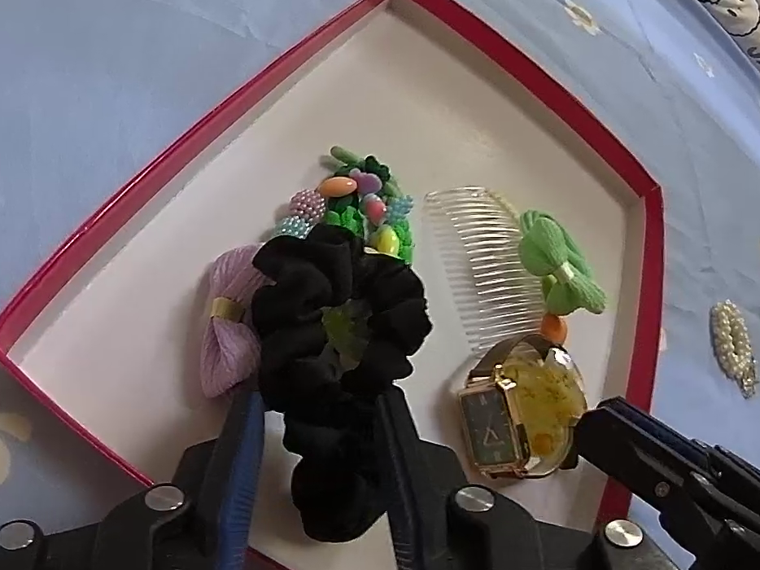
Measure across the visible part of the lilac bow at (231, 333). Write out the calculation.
Real size ≈ 4.7 cm
Endpoints: (226, 394), (239, 246)
Size in pixels = √((239 - 226)² + (394 - 246)²) = 149 px
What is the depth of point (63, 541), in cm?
7.0
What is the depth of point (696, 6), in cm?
61.8
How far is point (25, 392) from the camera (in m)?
0.127
